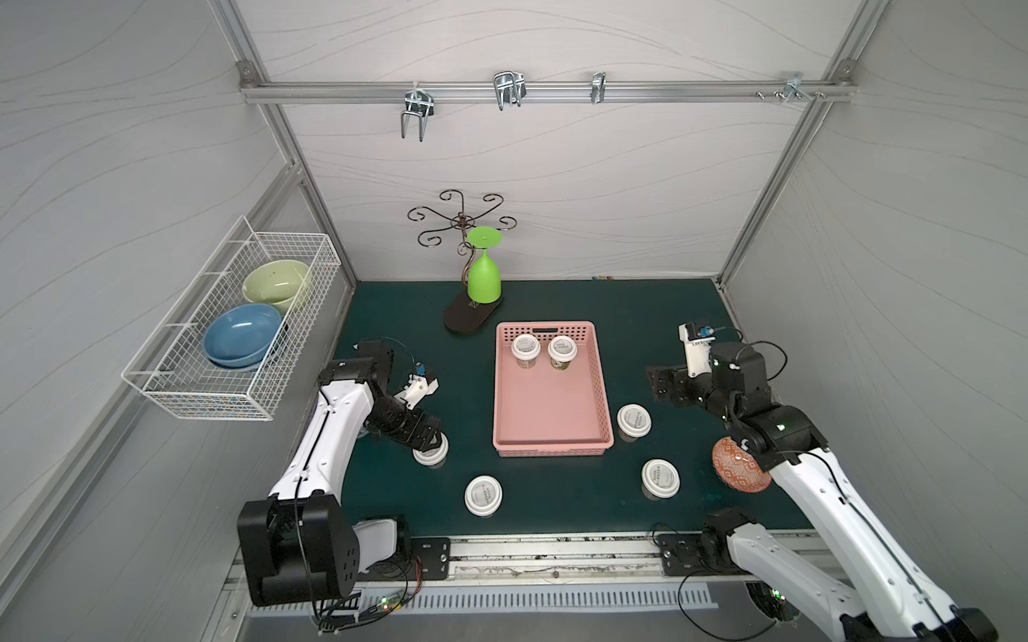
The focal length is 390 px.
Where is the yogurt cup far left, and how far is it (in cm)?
(526, 347), 99.2 cm
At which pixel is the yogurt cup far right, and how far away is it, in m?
(562, 349), 0.997 m
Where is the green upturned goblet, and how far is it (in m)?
(485, 290), 0.931 m
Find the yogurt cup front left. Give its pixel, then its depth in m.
(483, 496), 0.765 m
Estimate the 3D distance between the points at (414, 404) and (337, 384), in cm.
19.6
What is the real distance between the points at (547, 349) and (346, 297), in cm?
69.1
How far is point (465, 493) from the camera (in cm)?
76.6
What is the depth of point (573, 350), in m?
0.976
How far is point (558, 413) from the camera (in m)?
0.944
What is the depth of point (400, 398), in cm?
72.9
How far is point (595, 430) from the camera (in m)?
0.923
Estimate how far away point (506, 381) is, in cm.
99.7
